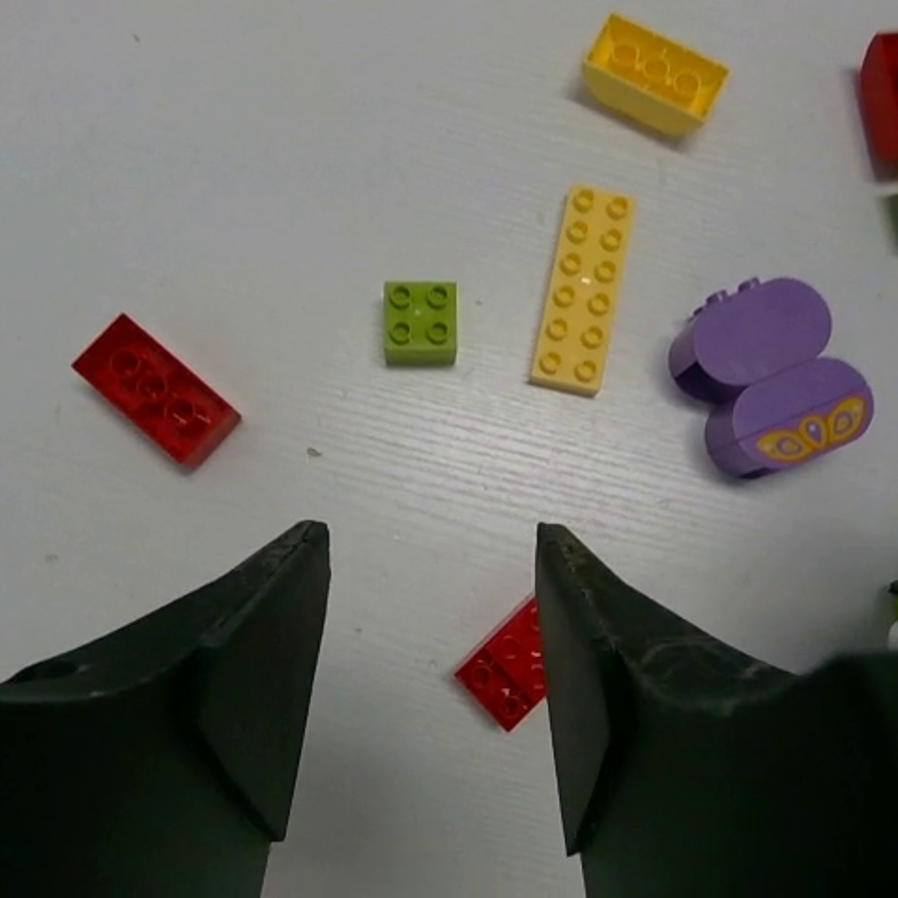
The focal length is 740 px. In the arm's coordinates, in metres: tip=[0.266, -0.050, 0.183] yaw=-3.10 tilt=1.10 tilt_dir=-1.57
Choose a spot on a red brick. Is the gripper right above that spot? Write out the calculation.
Red brick: pixel (506, 670)
Where the gripper would land: (412, 579)
Error right in the image ≈ 0.037 m
Error up in the image ≈ -0.038 m
Image right, in the arm's axes = (cos(yaw), sin(yaw)) = (cos(-3.10), sin(-3.10)) = (-0.999, -0.042)
Image up, in the arm's axes = (-sin(yaw), cos(yaw)) = (0.042, -0.999)
Move = error right × image right + error up × image up = 0.037 × (-0.999, -0.042) + (-0.038) × (0.042, -0.999) = (-0.039, 0.036) m
Goal = tip + move = (0.266, -0.050) + (-0.039, 0.036) = (0.227, -0.014) m
Length of the move = √((-0.039)² + 0.036²) = 0.053 m
Lined up (within 0.02 m)? 0.053 ≥ 0.02, so no
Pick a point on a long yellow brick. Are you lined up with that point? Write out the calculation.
Long yellow brick: pixel (582, 289)
Where the gripper would land: (412, 579)
Error right in the image ≈ 0.074 m
Error up in the image ≈ 0.130 m
Image right, in the arm's axes = (cos(yaw), sin(yaw)) = (cos(-3.10), sin(-3.10)) = (-0.999, -0.042)
Image up, in the arm's axes = (-sin(yaw), cos(yaw)) = (0.042, -0.999)
Move = error right × image right + error up × image up = 0.074 × (-0.999, -0.042) + 0.130 × (0.042, -0.999) = (-0.068, -0.133) m
Goal = tip + move = (0.266, -0.050) + (-0.068, -0.133) = (0.198, -0.183) m
Length of the move = √((-0.068)² + (-0.133)²) = 0.149 m
Lined up (within 0.02 m)? 0.149 ≥ 0.02, so no
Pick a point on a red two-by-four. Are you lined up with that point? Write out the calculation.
Red two-by-four: pixel (158, 388)
Where the gripper would land: (412, 579)
Error right in the image ≈ -0.110 m
Error up in the image ≈ 0.078 m
Image right, in the arm's axes = (cos(yaw), sin(yaw)) = (cos(-3.10), sin(-3.10)) = (-0.999, -0.042)
Image up, in the arm's axes = (-sin(yaw), cos(yaw)) = (0.042, -0.999)
Move = error right × image right + error up × image up = -0.110 × (-0.999, -0.042) + 0.078 × (0.042, -0.999) = (0.113, -0.073) m
Goal = tip + move = (0.266, -0.050) + (0.113, -0.073) = (0.379, -0.123) m
Length of the move = √(0.113² + (-0.073)²) = 0.135 m
Lined up (within 0.02 m)? 0.135 ≥ 0.02, so no
